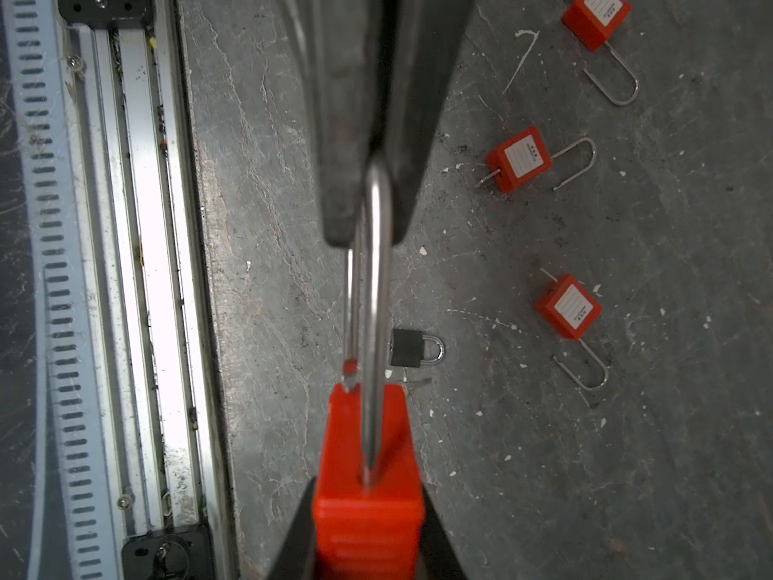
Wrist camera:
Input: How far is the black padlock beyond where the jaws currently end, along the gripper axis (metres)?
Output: 0.194 m.
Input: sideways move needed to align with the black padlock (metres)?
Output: 0.042 m right.
